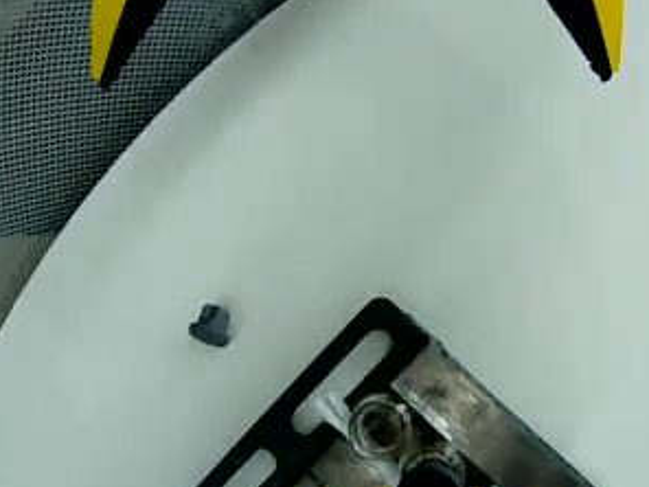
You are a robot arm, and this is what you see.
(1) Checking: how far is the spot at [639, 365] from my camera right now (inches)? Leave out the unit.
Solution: 6.5
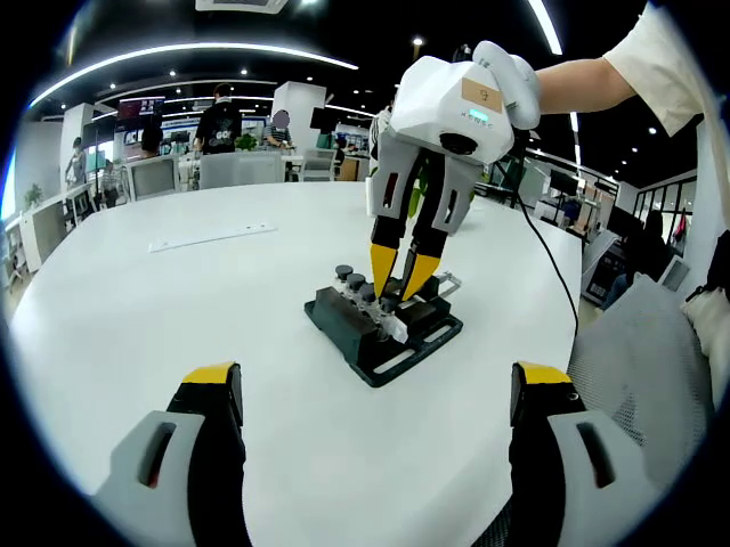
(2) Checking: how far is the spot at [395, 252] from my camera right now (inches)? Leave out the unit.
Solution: 7.3
